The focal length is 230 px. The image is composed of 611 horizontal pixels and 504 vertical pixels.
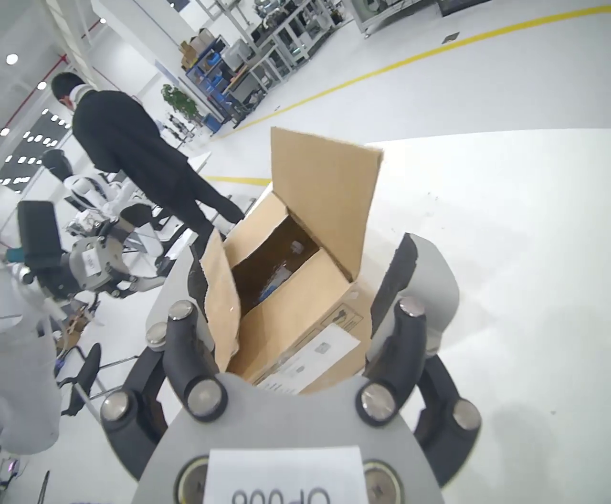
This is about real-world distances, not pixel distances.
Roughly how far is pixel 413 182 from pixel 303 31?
5.409 m

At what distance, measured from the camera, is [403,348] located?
0.225ft

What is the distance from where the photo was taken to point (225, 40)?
4860 millimetres

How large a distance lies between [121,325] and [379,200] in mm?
3719

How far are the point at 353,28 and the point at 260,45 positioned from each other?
2.147 m

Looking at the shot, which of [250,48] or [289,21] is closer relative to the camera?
[289,21]

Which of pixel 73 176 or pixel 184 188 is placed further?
pixel 73 176

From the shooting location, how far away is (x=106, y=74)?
5.606 m

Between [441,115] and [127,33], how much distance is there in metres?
6.696

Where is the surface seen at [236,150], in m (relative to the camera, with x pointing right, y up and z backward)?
(-1.072, 1.738, -4.155)

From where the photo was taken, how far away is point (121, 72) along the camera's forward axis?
221.28 inches

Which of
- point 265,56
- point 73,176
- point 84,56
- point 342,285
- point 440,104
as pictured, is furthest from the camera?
point 84,56

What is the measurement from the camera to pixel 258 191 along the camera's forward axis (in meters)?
2.481

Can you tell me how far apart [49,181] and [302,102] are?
5682 mm

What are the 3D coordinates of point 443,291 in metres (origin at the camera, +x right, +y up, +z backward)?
(0.054, -0.017, -0.081)

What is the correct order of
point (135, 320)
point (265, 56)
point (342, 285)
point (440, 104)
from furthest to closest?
point (265, 56)
point (135, 320)
point (440, 104)
point (342, 285)

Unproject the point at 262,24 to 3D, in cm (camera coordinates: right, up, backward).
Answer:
(-63.7, 450.0, -437.0)

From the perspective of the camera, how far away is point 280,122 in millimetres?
3304

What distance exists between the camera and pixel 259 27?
4.491m

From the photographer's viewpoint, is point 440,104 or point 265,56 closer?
point 440,104

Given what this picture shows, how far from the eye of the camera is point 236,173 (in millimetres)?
3386

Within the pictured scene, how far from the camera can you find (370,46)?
2.611 meters

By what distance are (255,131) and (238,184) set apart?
154.5 cm
